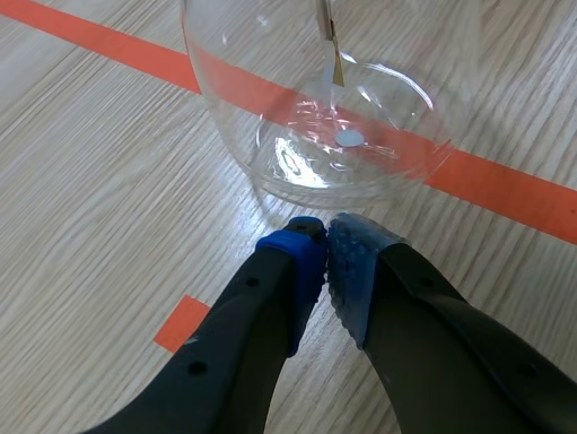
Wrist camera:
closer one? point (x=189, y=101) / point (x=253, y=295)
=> point (x=253, y=295)
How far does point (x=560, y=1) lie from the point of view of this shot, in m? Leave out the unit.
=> 0.194
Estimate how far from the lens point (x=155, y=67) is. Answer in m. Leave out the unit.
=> 0.241
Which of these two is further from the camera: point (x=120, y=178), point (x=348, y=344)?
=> point (x=120, y=178)
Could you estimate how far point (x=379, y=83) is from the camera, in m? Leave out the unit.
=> 0.195
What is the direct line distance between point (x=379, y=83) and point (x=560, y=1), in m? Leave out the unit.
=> 0.089
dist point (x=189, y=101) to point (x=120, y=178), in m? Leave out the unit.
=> 0.051
